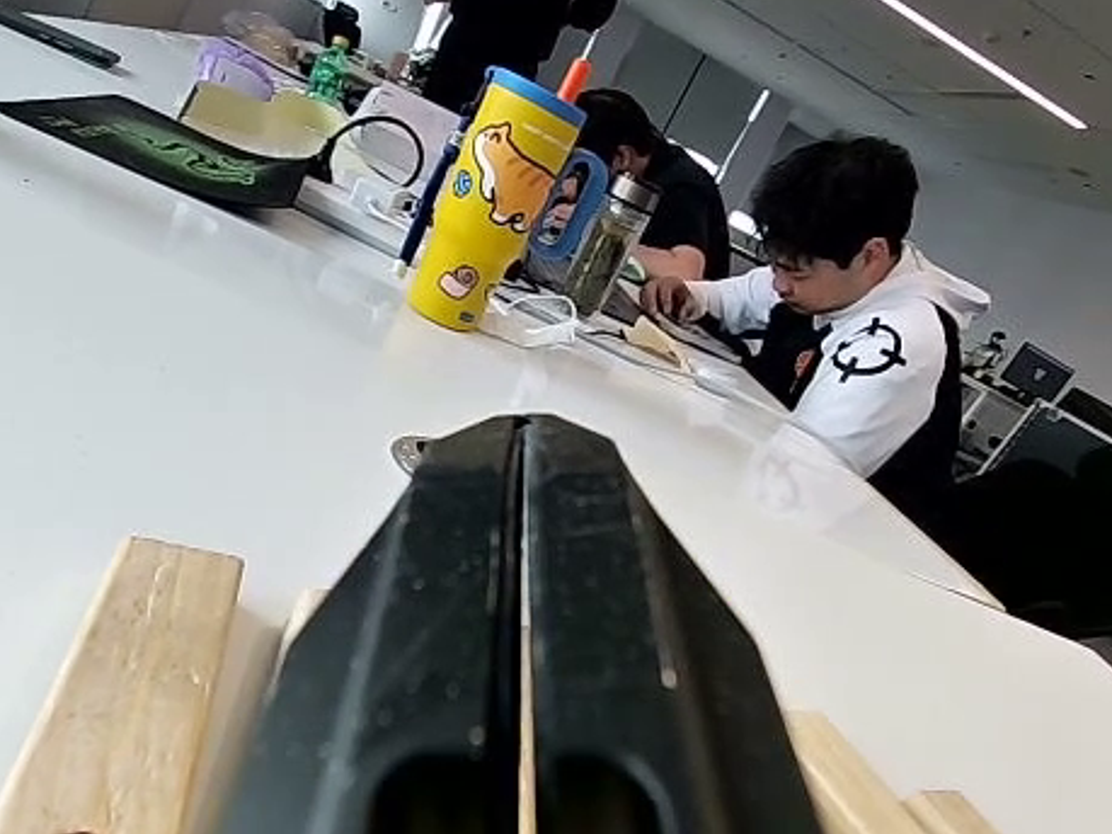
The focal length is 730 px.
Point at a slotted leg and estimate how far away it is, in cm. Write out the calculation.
Location: (112, 750)
Edges: (37, 719), (199, 768)
Apparent size = √((199 − 37)² + (768 − 719)²) = 169 px
Actual size ≈ 3.5 cm
Depth = focal length × actual size / apparent size = 730 × 3.5 / 169 = 15.1 cm
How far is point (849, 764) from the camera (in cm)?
22.7
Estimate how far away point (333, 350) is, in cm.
46.3
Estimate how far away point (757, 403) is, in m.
0.97
